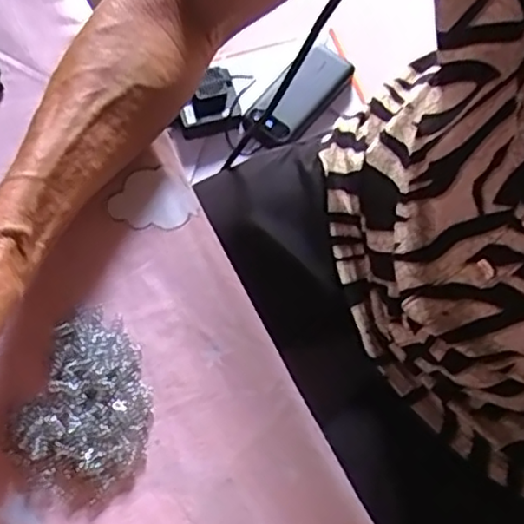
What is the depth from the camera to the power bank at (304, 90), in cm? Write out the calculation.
Opposite edges: (337, 54), (257, 141)
Real size parallel to the image plane ≈ 15.6 cm
Size in pixels = sqrt((337 - 257)^2 + (141 - 54)^2) = 118 px
Focal length ≈ 650 px
Depth = focal length * real size / size in pixels = 650 * 15.6 / 118 = 85.9 cm
